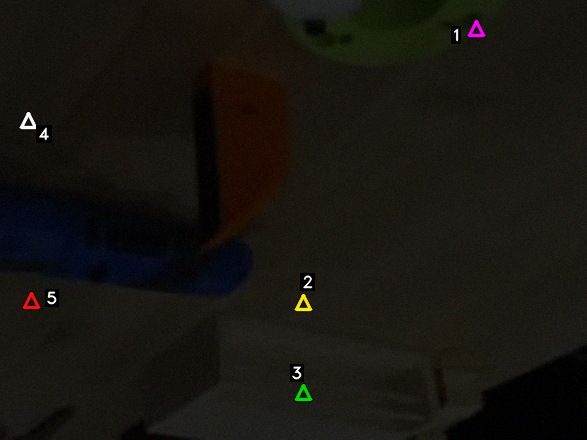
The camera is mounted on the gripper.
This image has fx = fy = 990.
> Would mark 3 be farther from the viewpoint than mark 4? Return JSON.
{"answer": true}
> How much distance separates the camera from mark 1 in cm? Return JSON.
{"answer_cm": 41.4}
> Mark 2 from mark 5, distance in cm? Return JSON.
{"answer_cm": 18.2}
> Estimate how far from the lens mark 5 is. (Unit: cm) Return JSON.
{"answer_cm": 64.9}
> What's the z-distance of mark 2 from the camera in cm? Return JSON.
{"answer_cm": 68.0}
